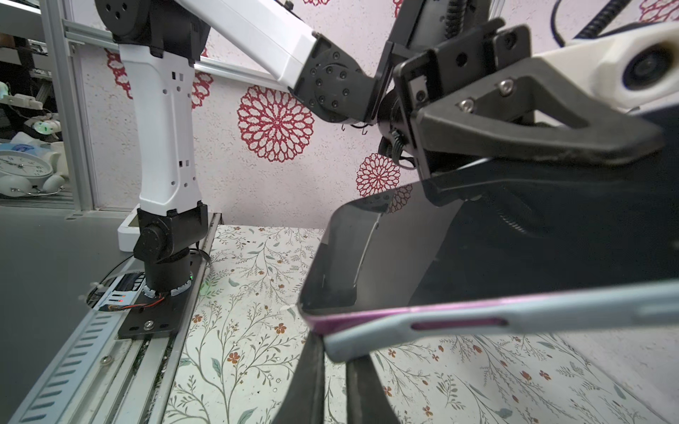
Q: Camera-to-point at (232, 71) range?
A: 57.7 centimeters
Q: how far away is the point at (585, 212) from the camera in this shot
A: 6.7 centimeters
Q: Looking at this photo, is the point at (393, 172) or the point at (71, 328) farther from where the picture was taken?
A: the point at (393, 172)
Q: depth check: the point at (72, 71) beyond the point at (427, 171)? True or false?
A: true
Q: Tell me the distance from the viewpoint to the point at (138, 379).
A: 28.1 centimeters
Q: how far away is the point at (232, 71) from the point at (427, 171)
A: 59.6 centimeters
Q: How far is the point at (138, 379) located from the point at (585, 212)?
A: 41.8 centimeters
